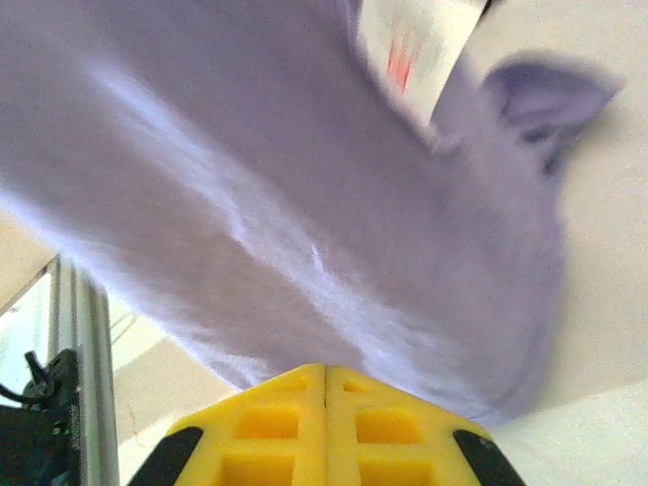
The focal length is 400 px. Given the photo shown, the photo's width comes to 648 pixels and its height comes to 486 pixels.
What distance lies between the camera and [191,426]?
0.06m

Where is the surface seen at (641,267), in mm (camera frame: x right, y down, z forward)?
(154, 12, 189)

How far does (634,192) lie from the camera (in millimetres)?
208

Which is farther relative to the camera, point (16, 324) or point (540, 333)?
point (16, 324)

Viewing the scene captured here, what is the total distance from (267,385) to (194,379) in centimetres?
25.5

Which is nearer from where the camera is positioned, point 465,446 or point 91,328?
point 465,446

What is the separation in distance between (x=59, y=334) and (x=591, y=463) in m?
0.50

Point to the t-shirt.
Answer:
[304, 201]

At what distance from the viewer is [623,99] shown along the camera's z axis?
237 millimetres

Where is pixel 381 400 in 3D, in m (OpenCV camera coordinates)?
(0.011, 0.029, 0.074)

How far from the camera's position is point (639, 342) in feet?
0.57

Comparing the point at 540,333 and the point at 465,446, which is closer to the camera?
the point at 465,446

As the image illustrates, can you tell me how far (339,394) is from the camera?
7.6cm

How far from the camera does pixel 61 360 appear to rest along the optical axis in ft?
1.32

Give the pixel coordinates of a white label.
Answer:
(417, 42)

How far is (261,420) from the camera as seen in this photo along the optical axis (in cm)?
7.2

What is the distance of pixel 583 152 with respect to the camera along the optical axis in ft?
0.77

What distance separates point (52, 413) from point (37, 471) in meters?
0.05

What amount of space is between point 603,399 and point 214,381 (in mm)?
240
